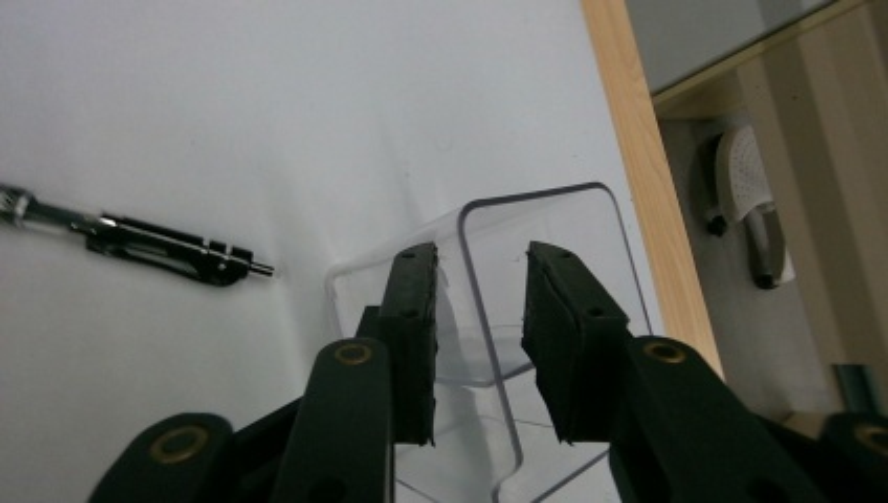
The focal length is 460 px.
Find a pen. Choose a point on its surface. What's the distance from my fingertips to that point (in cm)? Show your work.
Where the fingertips would meet: pixel (479, 277), depth: about 11.2 cm
Pen: pixel (158, 244), depth: about 15.3 cm
Ahead = object depth - fingertip depth = 15.3 - 11.2 = 4.1 cm
Right of the fingertips: about -10.5 cm
Down from the fingertips: about -0.9 cm
Straight-line distance = sqrt(ahead^2 + right^2 + down^2) = sqrt(4.1^2 + (-10.5)^2 + (-0.9)^2) = 11.3 cm
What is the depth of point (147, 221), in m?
0.160
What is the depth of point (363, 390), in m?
0.062
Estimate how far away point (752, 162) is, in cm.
158.6
